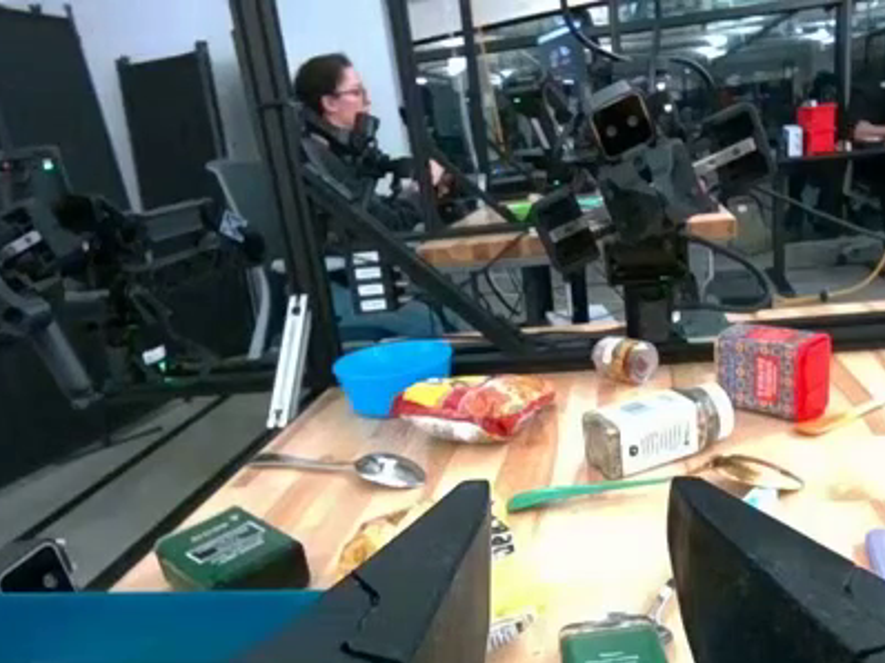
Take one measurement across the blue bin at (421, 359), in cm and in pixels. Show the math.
True size ~ 11.5 cm
Edges: (348, 395), (447, 345)
Size in the image = sqrt((447 - 348)**2 + (395 - 345)**2) = 111 px
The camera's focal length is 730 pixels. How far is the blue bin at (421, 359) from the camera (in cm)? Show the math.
Depth = focal length * true size / size in the image = 730 * 11.5 / 111 = 75.6 cm
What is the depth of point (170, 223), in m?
0.856
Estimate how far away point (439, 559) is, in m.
0.078
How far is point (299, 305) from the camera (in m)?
0.766
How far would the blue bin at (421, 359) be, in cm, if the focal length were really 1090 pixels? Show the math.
Depth = focal length * true size / size in the image = 1090 * 11.5 / 111 = 112.9 cm
